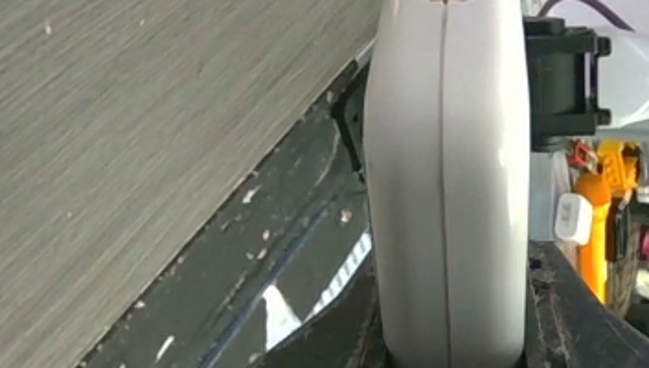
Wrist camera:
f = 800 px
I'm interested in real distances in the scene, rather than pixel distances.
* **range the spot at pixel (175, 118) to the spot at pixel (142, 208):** 1.8 inches
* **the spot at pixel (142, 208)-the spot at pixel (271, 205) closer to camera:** the spot at pixel (142, 208)
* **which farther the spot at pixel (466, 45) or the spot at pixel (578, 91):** the spot at pixel (578, 91)
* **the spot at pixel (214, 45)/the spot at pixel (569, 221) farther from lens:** the spot at pixel (569, 221)
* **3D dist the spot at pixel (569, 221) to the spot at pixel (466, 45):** 34.6 inches
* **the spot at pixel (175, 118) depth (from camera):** 16.1 inches
